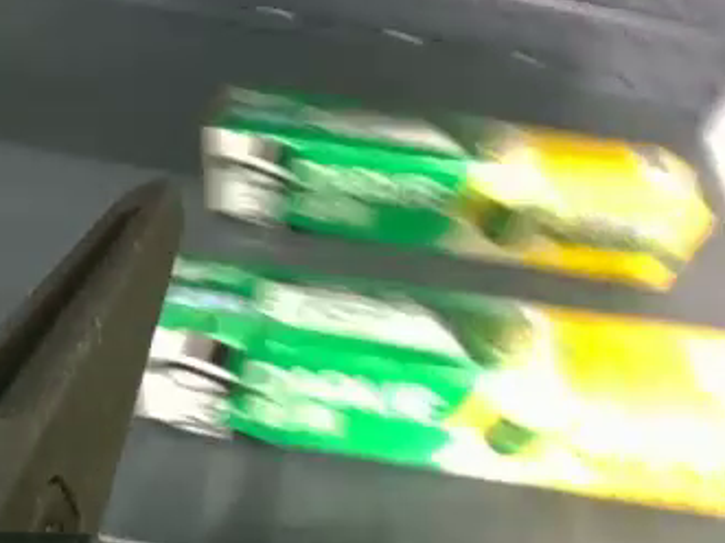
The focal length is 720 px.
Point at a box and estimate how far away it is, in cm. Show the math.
Position in the image: (596, 403)
Edges: (454, 474), (482, 297)
Span in the image = √((482 - 454)² + (474 - 297)²) = 179 px
Real span ≈ 6.0 cm
Distance from the camera = focal length · real span / span in the image = 720 · 6.0 / 179 = 24.1 cm
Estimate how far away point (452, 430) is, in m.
0.226
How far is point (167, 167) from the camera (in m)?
0.322
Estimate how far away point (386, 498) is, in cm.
22.8
